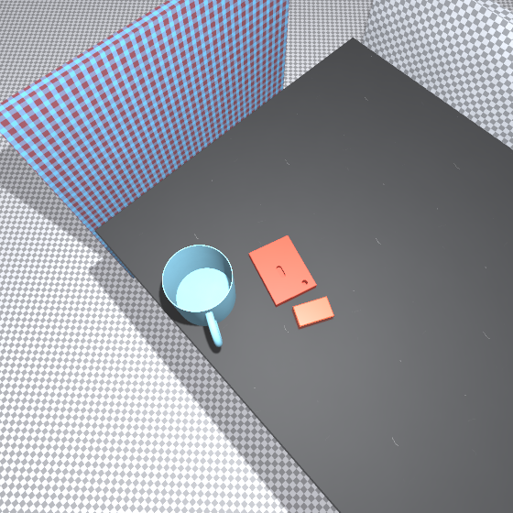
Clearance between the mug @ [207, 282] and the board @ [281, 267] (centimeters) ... 4.0
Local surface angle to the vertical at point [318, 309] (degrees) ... 90
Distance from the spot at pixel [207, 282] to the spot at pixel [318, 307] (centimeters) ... 16.5
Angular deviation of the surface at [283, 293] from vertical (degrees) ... 90
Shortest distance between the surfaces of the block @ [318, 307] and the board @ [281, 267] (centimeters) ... 1.4
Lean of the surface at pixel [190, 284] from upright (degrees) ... 90
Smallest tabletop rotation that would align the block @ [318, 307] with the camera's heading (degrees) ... 74
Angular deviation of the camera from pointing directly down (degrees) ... 22
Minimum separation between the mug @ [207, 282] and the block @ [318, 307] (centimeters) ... 8.2
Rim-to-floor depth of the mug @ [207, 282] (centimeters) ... 8.2
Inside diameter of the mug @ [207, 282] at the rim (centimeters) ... 8.8
